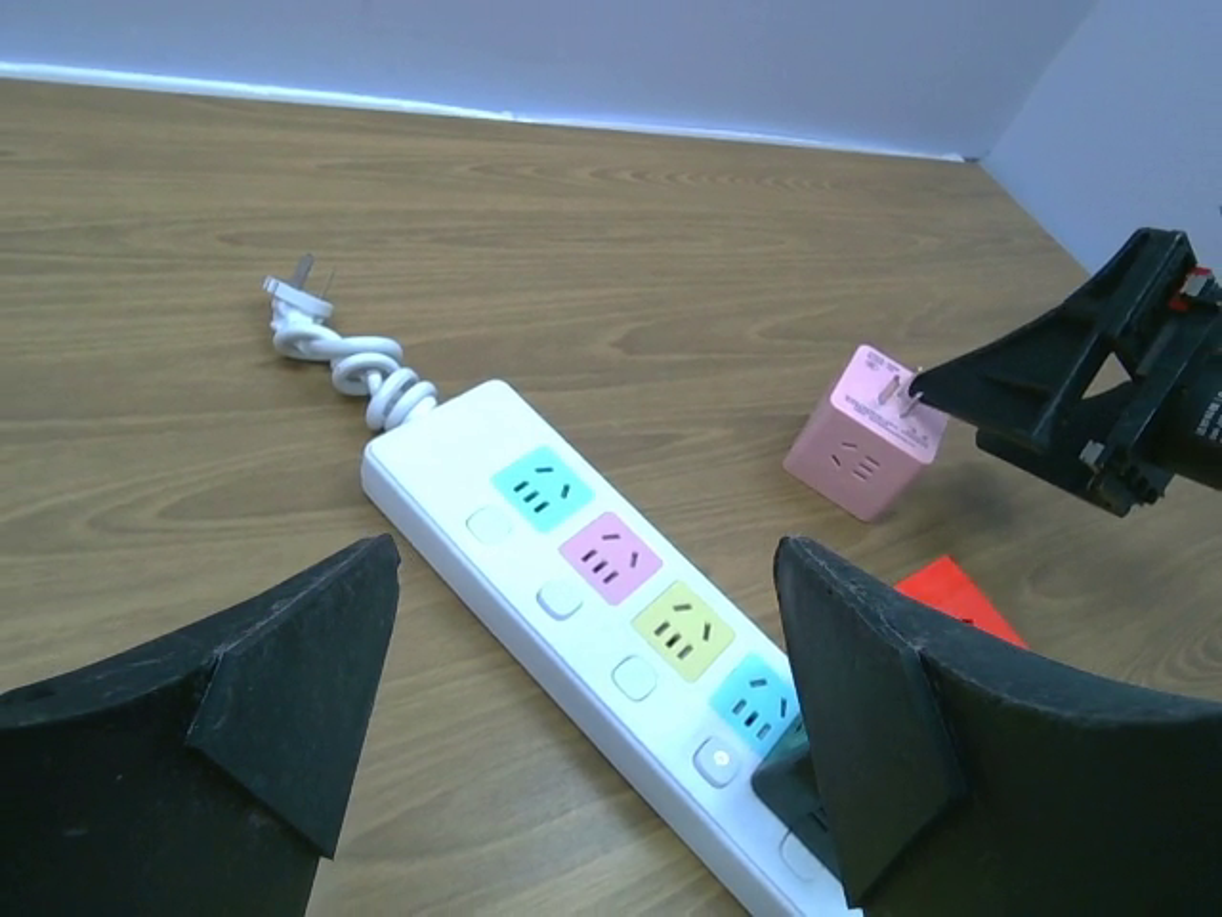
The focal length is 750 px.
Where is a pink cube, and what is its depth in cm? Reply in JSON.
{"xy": [867, 440], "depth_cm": 37.6}
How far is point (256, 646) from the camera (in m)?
0.09
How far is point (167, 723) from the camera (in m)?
0.07
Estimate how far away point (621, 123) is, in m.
0.62
